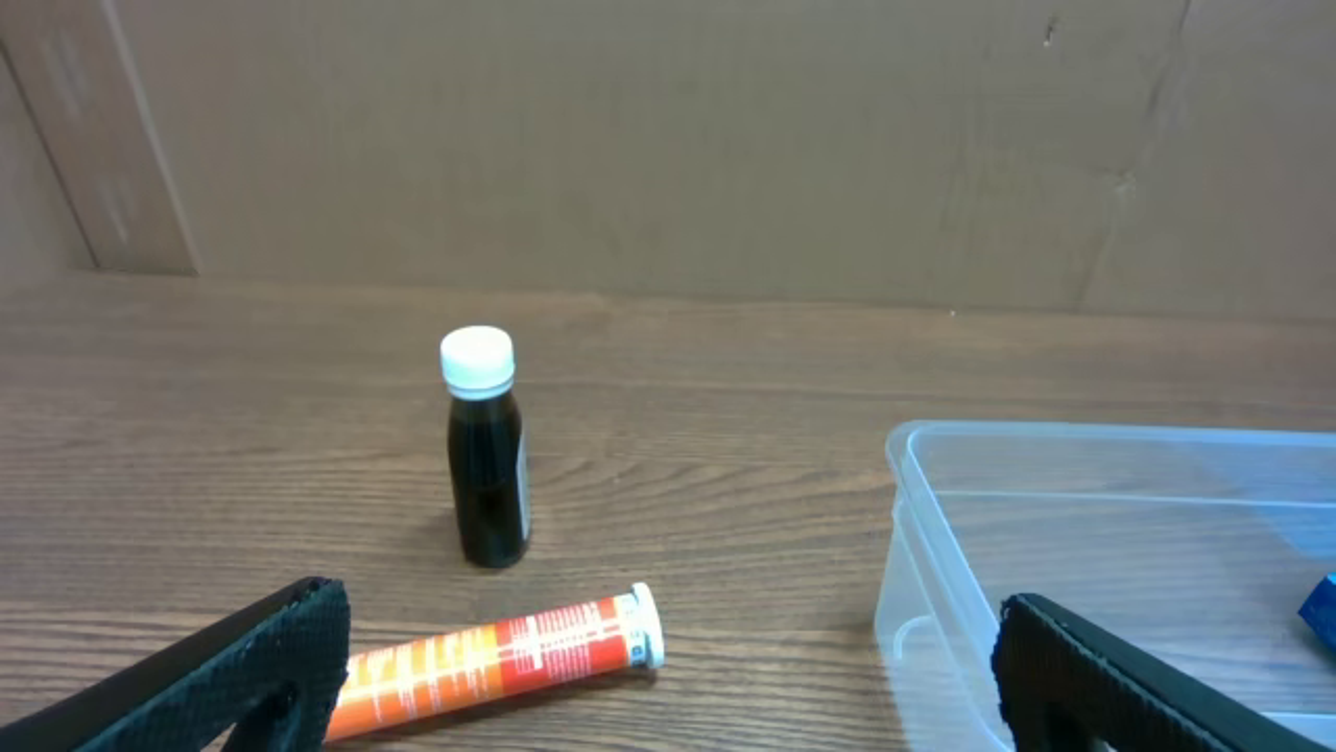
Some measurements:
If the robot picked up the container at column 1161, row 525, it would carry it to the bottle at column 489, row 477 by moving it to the left in the frame.
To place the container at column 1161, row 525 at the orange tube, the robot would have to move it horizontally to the left in the image.
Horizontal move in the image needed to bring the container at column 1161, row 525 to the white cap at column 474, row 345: left.
